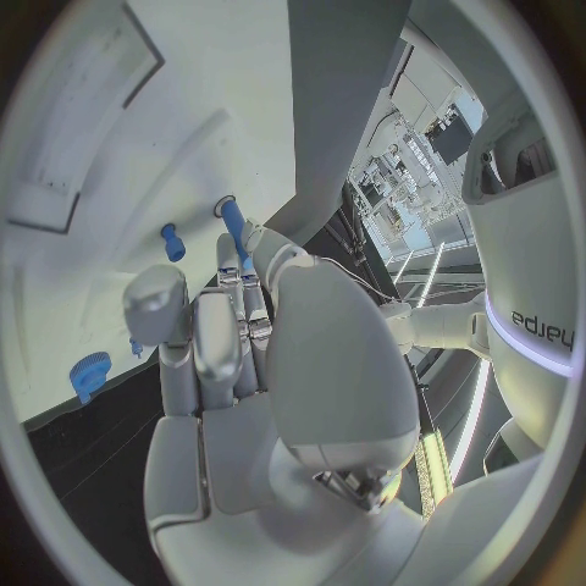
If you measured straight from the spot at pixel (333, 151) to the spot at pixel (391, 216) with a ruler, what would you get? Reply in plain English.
Close to 371cm.

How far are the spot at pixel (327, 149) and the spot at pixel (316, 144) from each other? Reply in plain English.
The distance is about 4cm.

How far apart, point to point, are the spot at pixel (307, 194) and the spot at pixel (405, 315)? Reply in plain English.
I'd say 36cm.

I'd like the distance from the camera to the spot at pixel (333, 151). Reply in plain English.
That's 20cm.

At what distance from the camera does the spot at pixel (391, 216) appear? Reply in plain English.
Close to 299cm.

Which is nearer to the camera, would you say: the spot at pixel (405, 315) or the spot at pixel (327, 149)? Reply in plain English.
The nearer one is the spot at pixel (327, 149).

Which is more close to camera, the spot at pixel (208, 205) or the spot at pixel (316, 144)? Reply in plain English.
The spot at pixel (208, 205) is closest.

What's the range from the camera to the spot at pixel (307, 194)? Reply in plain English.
Depth: 27cm.

